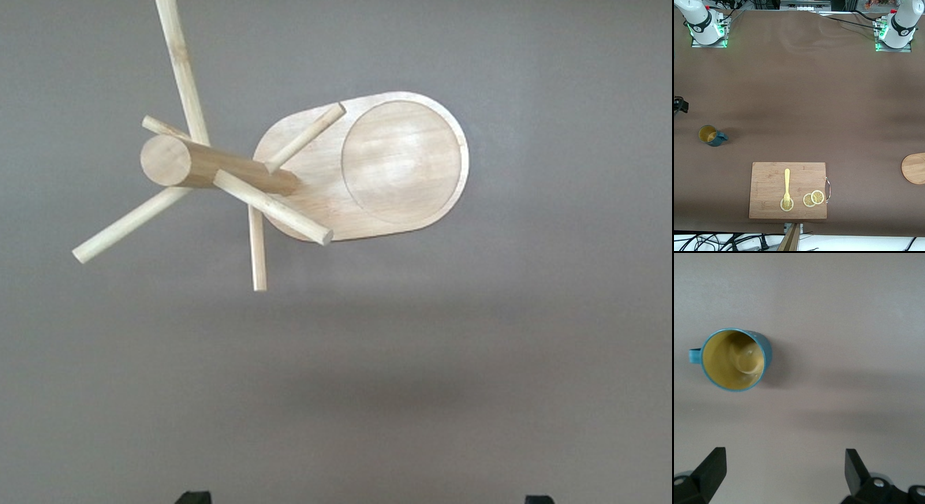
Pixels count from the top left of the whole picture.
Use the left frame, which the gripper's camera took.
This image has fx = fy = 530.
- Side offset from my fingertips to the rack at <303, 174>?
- Left by 9.0 cm
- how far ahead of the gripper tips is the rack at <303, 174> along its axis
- About 37.7 cm
